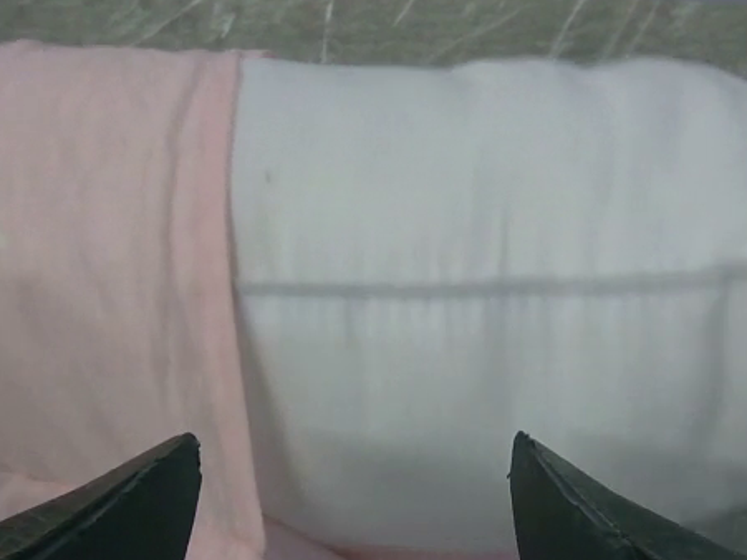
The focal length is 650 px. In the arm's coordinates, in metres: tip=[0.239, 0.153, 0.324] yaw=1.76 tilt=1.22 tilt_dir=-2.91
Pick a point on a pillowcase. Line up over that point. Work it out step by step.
Pillowcase: pixel (48, 308)
Where the gripper would land: (431, 556)
Gap right in the image ≈ -0.095 m
Gap up in the image ≈ 0.050 m
Image right, in the arm's axes = (cos(yaw), sin(yaw)) = (cos(1.76), sin(1.76)) = (-0.188, 0.982)
Image up, in the arm's axes = (-sin(yaw), cos(yaw)) = (-0.982, -0.188)
Move = gap right × image right + gap up × image up = -0.095 × (-0.188, 0.982) + 0.050 × (-0.982, -0.188) = (-0.031, -0.103) m
Target = tip + move = (0.239, 0.153) + (-0.031, -0.103) = (0.208, 0.050) m
Distance to move = √((-0.031)² + (-0.103)²) = 0.108 m
Lined up before moving (within 0.02 m)? 0.108 ≥ 0.02, so no
